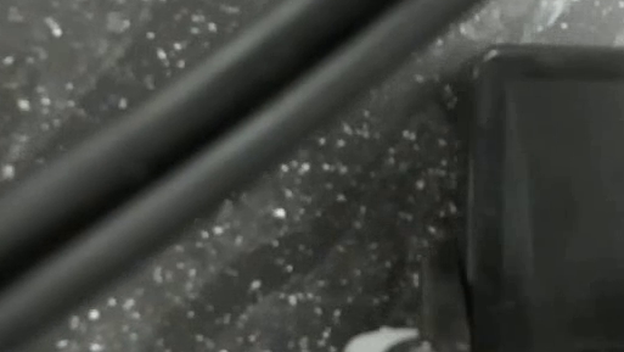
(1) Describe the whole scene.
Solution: Two dark, rod-like or cable-like shapes run diagonally across the upper left, over a dark grey speckled surface. A black, boxy object with rounded edges fills much of the right side, and a small pale object peeks in at the bottom. The image is blurry and almost colourless.
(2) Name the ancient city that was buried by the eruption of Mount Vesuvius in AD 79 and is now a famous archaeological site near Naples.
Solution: Pompeii
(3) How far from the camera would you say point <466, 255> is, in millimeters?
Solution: Approx. 153 mm.
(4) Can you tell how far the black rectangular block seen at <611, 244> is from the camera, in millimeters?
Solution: Approx. 148 mm.
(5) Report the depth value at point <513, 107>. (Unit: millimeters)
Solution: Approx. 149 mm.
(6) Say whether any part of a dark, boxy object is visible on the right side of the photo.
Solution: Yes, it is.
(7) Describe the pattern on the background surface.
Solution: Pale speckles on dark grey
